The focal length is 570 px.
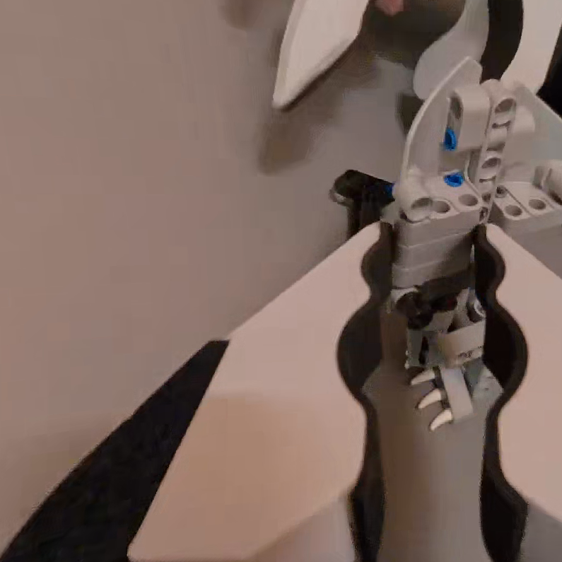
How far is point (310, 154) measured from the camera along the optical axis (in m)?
0.222

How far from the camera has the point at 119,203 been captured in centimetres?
17.8

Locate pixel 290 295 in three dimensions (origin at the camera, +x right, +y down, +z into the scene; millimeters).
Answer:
(3, 3, 113)

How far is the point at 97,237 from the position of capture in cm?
17.1

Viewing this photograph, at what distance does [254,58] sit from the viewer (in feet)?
0.752

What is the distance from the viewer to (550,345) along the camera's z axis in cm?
8.6

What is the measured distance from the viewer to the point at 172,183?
0.619 ft

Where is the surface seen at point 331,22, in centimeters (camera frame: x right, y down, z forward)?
(1.5, -7.0, 15.8)

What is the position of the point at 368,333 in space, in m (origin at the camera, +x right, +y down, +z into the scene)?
(0.016, 0.009, 0.101)

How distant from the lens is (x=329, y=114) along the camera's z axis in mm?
236

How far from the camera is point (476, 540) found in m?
0.181

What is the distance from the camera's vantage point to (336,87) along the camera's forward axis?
0.246 meters
